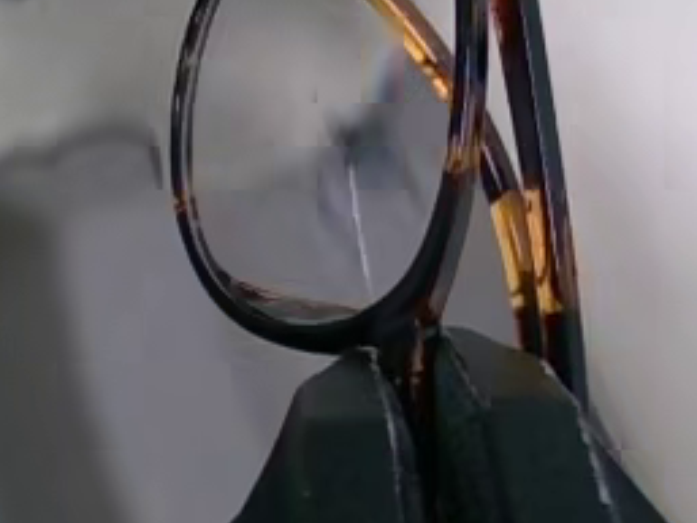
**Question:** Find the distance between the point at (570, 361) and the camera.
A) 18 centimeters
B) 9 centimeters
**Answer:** B

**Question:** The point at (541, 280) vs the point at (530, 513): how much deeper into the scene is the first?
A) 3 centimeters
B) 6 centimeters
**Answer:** A

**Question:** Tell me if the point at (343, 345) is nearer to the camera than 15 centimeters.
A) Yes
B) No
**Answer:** A

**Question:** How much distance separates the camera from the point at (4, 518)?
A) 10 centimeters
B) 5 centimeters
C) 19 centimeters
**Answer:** C

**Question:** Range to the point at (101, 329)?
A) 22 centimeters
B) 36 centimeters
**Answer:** A

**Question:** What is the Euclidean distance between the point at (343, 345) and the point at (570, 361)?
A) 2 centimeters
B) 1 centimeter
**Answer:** A

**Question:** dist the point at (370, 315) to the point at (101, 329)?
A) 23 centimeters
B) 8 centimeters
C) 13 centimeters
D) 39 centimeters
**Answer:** C

